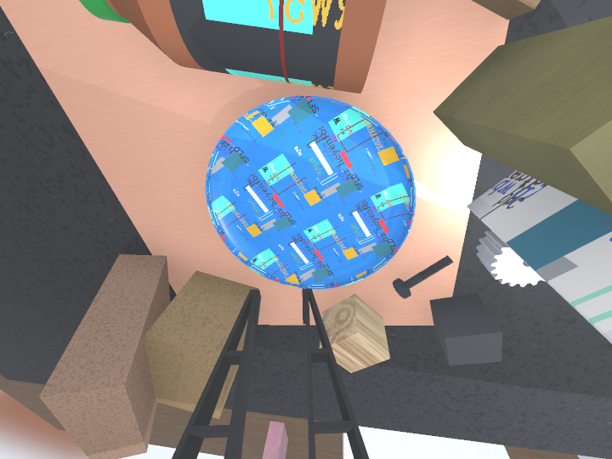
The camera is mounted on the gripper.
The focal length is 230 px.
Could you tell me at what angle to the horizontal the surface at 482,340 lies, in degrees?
0 degrees
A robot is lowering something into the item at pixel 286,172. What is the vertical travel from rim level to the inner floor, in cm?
1.1 cm
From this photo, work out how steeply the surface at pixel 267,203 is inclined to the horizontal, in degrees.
0 degrees
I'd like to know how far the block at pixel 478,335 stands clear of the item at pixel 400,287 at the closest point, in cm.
3.1 cm
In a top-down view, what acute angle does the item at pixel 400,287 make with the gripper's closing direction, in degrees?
50 degrees
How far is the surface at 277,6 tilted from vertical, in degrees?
79 degrees
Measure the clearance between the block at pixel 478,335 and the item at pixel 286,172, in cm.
7.7 cm
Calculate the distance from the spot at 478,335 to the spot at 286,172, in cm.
21.2 cm
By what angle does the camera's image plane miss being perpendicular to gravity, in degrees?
32 degrees
